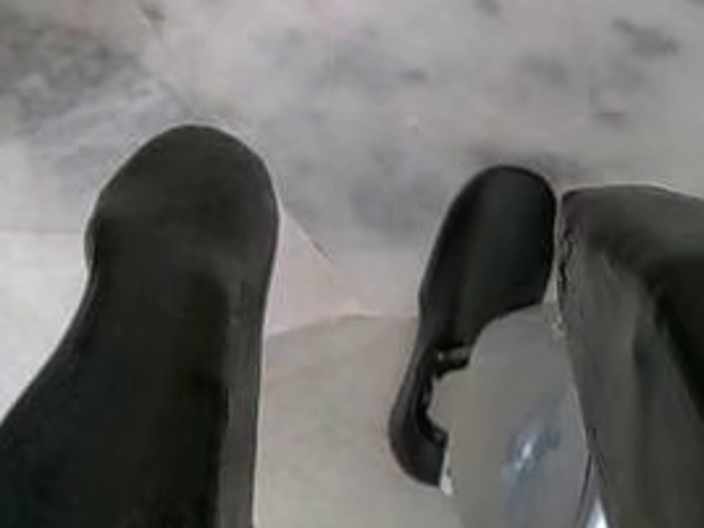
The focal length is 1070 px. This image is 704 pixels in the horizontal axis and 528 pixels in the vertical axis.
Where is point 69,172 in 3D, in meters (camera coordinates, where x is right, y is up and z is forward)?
(-0.172, 0.056, 0.647)

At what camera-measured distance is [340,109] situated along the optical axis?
0.64 metres

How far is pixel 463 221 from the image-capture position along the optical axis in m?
0.62

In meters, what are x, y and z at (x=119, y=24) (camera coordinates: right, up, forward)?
(-0.140, 0.144, 0.634)

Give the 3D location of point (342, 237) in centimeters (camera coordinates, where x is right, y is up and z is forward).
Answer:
(-0.6, 1.7, 64.6)

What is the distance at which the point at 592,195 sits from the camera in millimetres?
102

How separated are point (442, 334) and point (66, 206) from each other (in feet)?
0.78

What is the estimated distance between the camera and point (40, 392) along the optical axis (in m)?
0.07

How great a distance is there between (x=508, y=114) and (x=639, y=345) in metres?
0.57

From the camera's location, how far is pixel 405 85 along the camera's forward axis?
633mm

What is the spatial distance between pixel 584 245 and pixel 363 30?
1.803 ft

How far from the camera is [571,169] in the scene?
2.094 ft

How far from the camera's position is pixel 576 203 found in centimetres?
10.4

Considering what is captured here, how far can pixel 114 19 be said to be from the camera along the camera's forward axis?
633 mm

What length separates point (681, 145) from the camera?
25.05 inches

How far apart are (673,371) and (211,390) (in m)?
0.03
